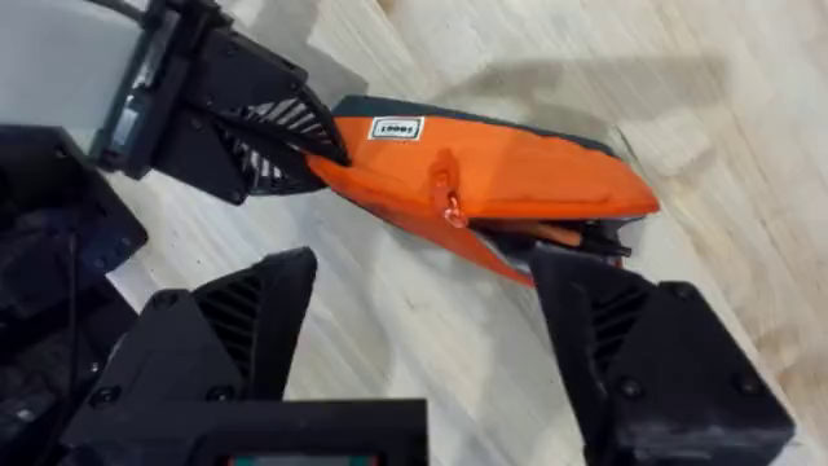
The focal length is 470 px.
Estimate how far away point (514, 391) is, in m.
0.41
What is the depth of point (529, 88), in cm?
33.8
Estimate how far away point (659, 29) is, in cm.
31.4
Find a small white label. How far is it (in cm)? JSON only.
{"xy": [397, 128], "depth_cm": 32.1}
